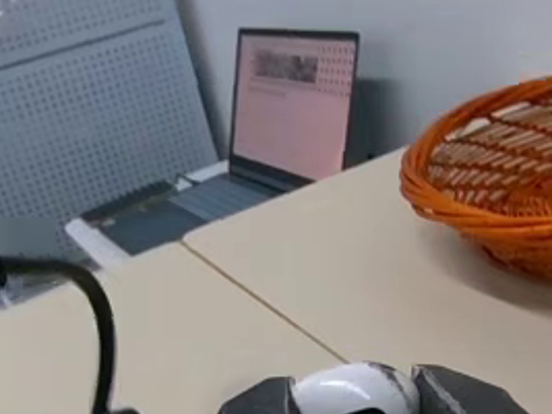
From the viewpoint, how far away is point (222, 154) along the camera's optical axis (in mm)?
1700

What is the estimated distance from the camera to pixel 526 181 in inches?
25.98

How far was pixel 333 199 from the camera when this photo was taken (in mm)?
761

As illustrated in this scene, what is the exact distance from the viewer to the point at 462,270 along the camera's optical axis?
1.901 ft

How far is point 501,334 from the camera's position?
0.491 m

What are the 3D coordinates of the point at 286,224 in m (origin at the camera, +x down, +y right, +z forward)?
(0.017, 0.010, 0.733)

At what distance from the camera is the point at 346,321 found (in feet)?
1.797

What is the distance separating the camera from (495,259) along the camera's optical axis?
0.575 m

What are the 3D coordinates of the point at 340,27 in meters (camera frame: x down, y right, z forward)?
(-0.249, 0.092, 1.176)

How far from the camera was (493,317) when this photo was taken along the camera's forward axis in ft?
1.679

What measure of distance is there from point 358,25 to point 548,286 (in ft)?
2.216

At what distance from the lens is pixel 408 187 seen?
573 mm

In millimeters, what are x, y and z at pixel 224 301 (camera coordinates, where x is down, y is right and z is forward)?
(73, -39, 618)
